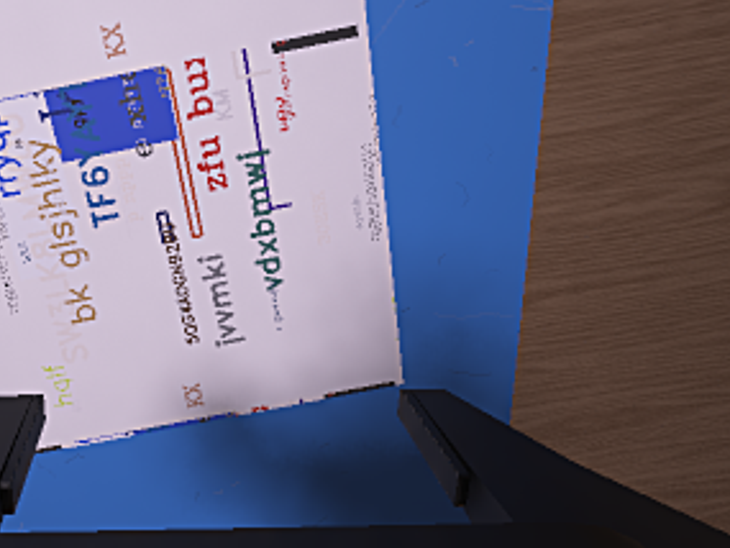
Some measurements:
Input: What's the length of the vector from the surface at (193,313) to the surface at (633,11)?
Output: ~113.6 cm
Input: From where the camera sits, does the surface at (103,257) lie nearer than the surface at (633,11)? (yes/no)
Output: yes
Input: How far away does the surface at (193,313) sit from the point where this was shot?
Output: ~23.1 cm
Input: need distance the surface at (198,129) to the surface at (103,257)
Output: ~6.0 cm
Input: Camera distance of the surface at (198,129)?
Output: ~20.7 cm
